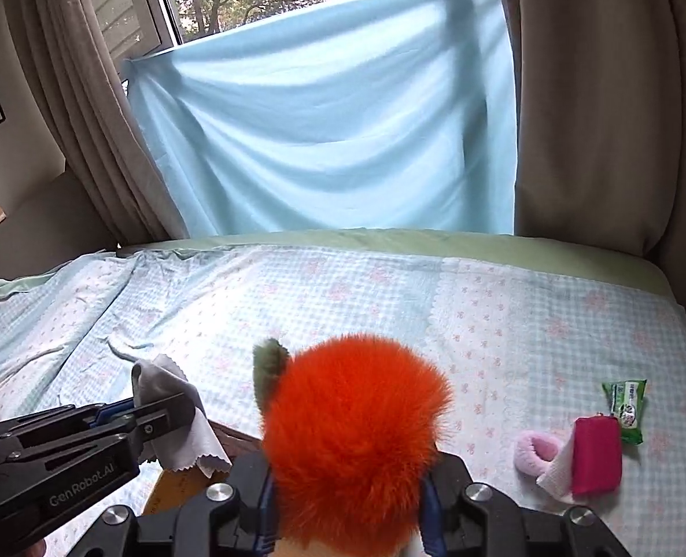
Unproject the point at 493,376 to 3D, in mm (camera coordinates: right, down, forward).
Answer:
(233, 145, 497)

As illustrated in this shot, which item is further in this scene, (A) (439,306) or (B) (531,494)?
(A) (439,306)

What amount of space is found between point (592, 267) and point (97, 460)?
817 millimetres

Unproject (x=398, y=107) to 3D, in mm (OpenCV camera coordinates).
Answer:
(146, -471, 883)

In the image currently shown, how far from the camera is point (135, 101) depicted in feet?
3.576

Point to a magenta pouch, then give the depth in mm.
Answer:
(597, 452), 313 mm

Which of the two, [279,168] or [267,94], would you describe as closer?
[267,94]

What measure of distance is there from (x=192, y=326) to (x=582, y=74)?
0.982 m

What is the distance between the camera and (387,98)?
872 mm

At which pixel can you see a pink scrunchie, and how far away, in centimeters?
(536,449), 35.6 centimeters

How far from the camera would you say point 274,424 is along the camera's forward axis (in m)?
0.090

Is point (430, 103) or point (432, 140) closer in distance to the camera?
point (430, 103)

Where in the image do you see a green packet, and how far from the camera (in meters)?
(626, 400), 0.356 meters

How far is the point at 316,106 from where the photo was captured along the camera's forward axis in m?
0.956

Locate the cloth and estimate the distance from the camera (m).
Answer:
[183, 432], 0.167 m

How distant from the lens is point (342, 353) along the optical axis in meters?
0.100

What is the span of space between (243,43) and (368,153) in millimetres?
529

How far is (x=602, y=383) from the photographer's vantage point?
1.402 ft

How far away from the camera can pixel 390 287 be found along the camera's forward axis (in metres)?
0.705

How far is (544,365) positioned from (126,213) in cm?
146.0

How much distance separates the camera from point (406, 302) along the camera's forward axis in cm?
66.4
